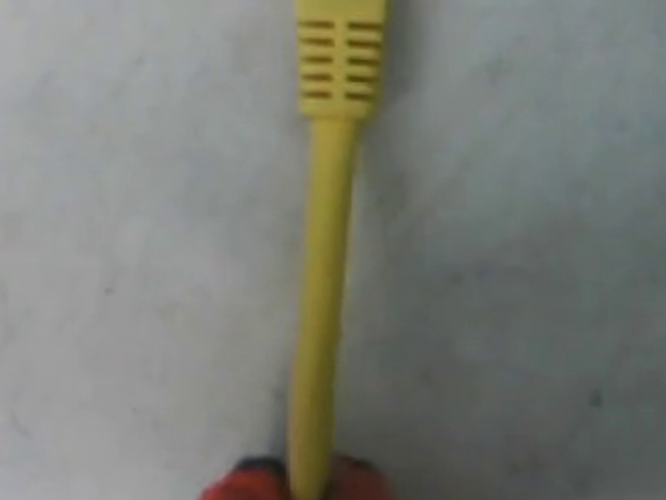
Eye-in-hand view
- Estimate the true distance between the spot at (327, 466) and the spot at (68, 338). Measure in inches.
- 1.5 inches
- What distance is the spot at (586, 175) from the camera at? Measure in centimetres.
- 12.6 centimetres
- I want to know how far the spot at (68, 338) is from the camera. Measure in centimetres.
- 12.7 centimetres
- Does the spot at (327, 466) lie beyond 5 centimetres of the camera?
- yes
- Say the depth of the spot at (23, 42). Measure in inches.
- 4.9 inches
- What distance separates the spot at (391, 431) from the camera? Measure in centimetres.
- 12.7 centimetres
